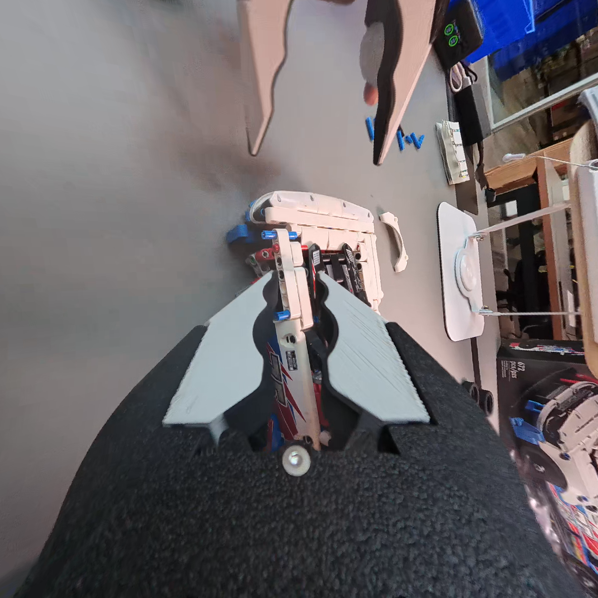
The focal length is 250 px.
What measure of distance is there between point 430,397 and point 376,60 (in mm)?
206

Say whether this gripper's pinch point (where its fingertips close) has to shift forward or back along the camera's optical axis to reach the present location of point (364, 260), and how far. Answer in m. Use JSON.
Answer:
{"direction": "forward", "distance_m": 0.054}

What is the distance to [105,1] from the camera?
14.3 cm

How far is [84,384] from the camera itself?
12.6 cm

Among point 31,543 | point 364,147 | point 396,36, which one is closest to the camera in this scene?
point 31,543

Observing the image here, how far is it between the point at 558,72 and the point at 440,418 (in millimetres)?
6955

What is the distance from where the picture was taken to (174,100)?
0.163 metres

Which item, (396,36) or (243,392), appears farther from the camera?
(396,36)

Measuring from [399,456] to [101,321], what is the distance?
150 mm

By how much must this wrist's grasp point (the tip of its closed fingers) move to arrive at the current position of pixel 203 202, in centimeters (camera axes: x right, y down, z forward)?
(-6.5, -5.1, 1.8)

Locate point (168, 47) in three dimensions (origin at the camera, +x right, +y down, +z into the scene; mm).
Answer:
(-84, -163, 163)

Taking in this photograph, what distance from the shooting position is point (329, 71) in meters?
0.260

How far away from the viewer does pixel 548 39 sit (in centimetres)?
330.3

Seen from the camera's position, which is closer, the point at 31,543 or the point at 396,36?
the point at 31,543

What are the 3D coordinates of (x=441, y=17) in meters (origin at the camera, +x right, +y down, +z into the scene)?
(0.078, -0.153, 0.137)

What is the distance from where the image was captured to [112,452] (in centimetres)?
5.6

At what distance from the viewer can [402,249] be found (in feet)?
1.010

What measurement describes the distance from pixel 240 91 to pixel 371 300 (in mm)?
193

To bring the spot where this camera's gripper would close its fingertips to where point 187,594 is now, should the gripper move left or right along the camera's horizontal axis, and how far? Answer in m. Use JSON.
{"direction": "left", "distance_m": 0.016}

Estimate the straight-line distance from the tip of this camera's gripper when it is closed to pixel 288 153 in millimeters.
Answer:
132

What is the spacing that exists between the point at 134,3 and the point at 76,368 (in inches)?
8.45

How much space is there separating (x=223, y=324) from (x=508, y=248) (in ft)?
14.113

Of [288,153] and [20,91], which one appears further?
[288,153]

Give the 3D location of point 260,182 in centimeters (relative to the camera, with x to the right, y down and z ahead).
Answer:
(-3.1, -9.3, 19.9)

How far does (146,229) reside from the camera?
0.148 meters

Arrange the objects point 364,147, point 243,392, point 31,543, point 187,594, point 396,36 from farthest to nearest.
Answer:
point 364,147 > point 396,36 > point 31,543 > point 243,392 > point 187,594

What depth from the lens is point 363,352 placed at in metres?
0.083
